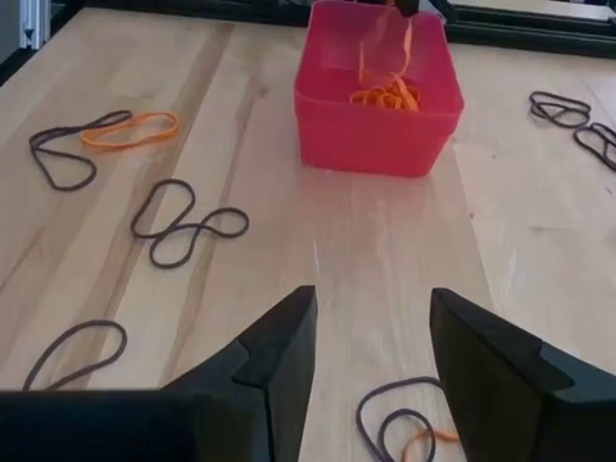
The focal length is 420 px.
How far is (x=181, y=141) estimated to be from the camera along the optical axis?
14.15 inches

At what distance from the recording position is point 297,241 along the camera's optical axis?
293mm

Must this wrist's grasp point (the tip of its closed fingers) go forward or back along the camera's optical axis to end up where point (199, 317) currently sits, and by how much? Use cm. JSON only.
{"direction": "forward", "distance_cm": 14.5}

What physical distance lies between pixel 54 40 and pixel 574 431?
0.559 m

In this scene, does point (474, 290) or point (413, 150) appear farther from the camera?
point (413, 150)

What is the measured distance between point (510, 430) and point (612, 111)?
1.632 ft

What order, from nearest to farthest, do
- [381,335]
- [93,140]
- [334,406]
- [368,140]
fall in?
1. [334,406]
2. [381,335]
3. [368,140]
4. [93,140]

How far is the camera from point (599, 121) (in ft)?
1.358

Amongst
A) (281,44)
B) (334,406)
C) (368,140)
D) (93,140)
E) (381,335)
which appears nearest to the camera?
(334,406)

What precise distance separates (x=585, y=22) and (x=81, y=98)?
24.38 inches

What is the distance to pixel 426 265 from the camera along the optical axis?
11.20 inches

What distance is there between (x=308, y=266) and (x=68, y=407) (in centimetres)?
24.6

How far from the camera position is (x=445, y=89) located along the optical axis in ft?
1.122

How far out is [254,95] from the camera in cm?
41.1

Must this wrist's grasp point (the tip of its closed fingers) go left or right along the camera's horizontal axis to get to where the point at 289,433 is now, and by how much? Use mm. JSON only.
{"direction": "left", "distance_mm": 22}

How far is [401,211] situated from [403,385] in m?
0.136

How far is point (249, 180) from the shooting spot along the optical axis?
33.2 centimetres

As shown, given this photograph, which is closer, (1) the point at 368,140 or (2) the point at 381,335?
(2) the point at 381,335

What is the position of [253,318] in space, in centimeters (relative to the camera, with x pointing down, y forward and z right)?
(5.3, 25.3, -3.2)

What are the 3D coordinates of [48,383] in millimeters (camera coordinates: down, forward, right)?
(79, 226, -135)

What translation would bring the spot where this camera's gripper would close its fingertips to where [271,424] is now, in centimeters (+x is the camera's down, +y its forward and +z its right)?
(1.1, -4.4, -2.4)

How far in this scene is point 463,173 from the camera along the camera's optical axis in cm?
34.9

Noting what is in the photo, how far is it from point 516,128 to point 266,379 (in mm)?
416

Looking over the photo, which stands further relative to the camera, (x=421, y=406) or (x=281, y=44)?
(x=281, y=44)

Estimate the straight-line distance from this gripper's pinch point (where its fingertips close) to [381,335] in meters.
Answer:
0.150

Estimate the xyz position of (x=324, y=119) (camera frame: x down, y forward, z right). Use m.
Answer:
(-0.081, 0.305, 0.012)

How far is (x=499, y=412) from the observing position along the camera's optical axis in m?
0.069
